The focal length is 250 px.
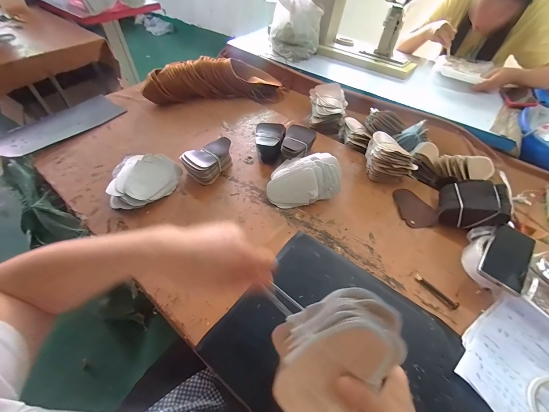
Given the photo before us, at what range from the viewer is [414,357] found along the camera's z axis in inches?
16.15

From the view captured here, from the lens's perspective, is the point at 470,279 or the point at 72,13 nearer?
the point at 470,279

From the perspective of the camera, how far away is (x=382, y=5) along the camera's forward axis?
5.239 ft

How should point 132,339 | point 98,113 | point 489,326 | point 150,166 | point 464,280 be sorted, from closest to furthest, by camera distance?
point 489,326
point 464,280
point 150,166
point 98,113
point 132,339

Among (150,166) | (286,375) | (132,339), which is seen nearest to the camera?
(286,375)

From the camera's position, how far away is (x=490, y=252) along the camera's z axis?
50.7 cm

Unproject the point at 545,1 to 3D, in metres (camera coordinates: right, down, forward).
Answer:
(1.001, -0.756, 0.910)

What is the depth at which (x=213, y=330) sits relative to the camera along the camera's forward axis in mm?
625

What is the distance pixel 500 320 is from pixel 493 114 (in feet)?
2.40

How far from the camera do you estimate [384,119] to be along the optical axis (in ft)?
2.61

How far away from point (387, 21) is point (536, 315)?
1104 mm

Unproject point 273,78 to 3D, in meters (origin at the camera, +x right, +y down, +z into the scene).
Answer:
(-0.005, -0.523, 1.011)

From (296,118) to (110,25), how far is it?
1502 mm

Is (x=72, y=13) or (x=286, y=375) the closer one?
(x=286, y=375)

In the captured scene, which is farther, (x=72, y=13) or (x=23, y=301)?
(x=72, y=13)

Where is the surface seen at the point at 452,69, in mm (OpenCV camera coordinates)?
(708, -542, 980)

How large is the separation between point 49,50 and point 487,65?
1927mm

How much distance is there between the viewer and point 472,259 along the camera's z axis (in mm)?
525

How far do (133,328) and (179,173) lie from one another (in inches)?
32.17

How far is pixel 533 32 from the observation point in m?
0.96

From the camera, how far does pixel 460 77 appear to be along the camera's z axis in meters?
0.94

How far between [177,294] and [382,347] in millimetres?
378

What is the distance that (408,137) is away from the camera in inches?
29.80
